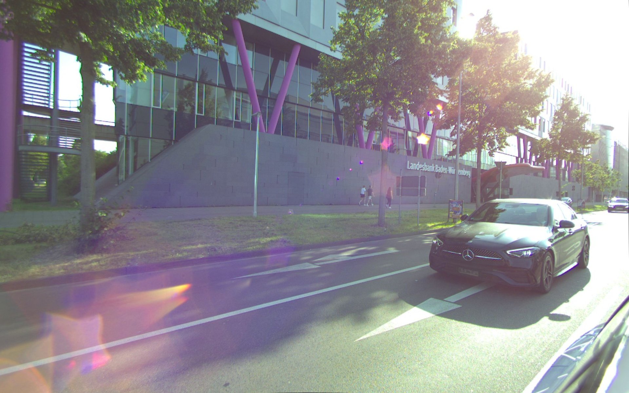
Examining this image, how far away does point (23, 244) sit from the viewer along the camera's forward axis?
765 cm

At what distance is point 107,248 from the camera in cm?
725

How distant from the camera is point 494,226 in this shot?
226 inches

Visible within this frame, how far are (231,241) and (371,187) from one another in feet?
65.5

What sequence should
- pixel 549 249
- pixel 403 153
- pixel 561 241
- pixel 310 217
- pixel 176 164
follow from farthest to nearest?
pixel 403 153 > pixel 176 164 > pixel 310 217 > pixel 561 241 > pixel 549 249

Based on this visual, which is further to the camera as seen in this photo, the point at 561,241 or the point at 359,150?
the point at 359,150

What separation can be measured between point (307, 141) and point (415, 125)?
675 inches

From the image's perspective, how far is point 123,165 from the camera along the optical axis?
70.2 feet

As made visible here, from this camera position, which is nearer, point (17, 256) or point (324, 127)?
point (17, 256)

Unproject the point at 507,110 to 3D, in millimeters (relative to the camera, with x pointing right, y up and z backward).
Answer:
(10399, 4167, -17112)

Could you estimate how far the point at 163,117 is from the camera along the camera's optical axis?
66.8ft

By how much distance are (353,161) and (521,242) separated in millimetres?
23538

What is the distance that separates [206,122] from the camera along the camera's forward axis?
22.0m

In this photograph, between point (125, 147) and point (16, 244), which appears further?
point (125, 147)

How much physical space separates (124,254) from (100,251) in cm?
52

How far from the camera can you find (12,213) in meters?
13.8

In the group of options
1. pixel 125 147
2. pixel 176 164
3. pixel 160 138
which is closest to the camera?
pixel 176 164

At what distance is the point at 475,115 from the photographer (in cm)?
2134

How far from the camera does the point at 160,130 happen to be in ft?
66.6

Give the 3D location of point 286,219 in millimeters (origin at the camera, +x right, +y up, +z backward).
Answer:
(-1072, -1152, -14636)

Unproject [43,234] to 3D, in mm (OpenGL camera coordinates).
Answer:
(-6535, -983, -7974)

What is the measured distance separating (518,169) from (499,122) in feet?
104

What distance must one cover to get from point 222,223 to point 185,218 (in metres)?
1.84
